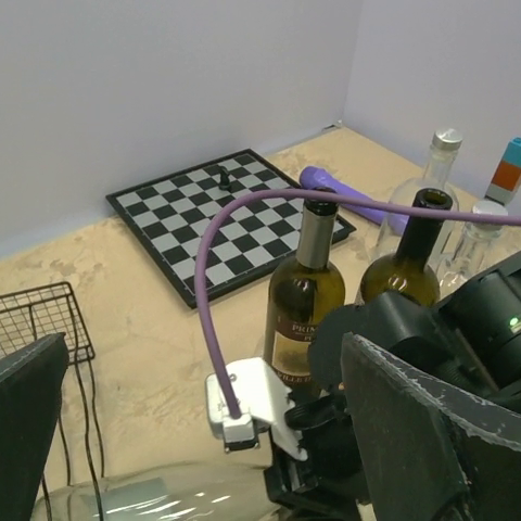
> is the bottle near (398, 271) on the gripper's right side
[A] No [B] Yes
[B] Yes
> How much more must the gripper move forward for its fingers to be level with the bottle near (398, 271)?
[A] 19.5 cm [B] 36.7 cm
[A] 19.5 cm
